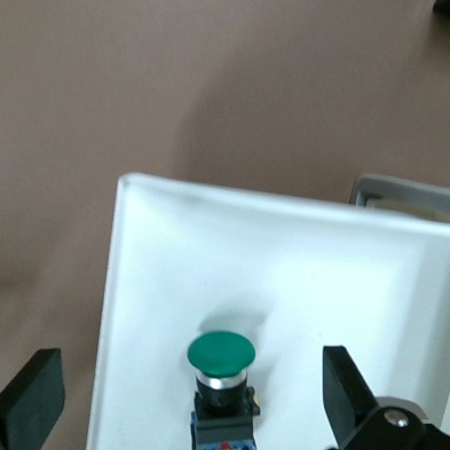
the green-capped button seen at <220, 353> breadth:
0.04 metres
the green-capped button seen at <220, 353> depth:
0.26 metres
